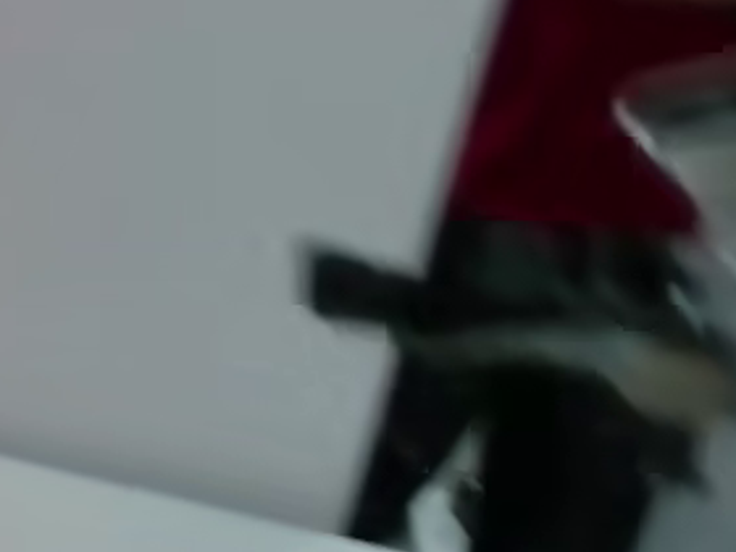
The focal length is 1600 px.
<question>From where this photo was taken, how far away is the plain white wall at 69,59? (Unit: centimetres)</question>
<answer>approximately 80 centimetres</answer>
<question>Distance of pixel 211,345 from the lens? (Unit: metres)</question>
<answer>approximately 0.83 metres</answer>
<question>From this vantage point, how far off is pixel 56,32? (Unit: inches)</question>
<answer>approximately 31 inches</answer>
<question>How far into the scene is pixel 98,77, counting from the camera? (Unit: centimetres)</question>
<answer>approximately 80 centimetres</answer>
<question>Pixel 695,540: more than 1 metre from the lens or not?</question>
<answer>yep</answer>
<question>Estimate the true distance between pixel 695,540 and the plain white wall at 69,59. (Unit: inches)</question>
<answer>approximately 60 inches</answer>
